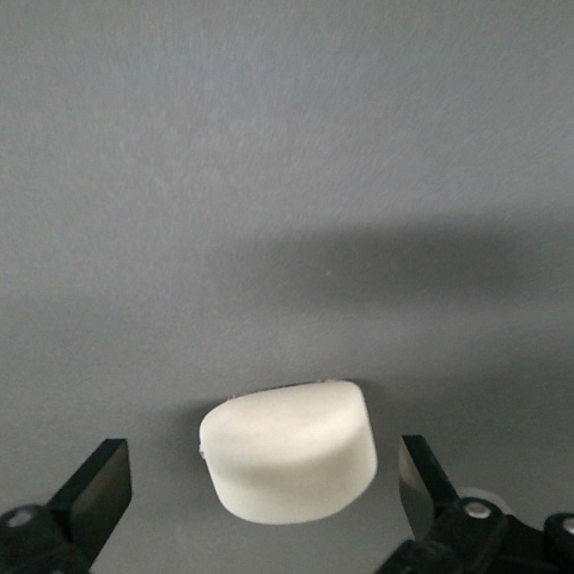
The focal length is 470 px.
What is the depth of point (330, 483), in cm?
16.1
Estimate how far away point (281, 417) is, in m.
0.166
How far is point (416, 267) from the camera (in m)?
0.169
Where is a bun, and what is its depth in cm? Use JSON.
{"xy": [289, 451], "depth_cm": 15.9}
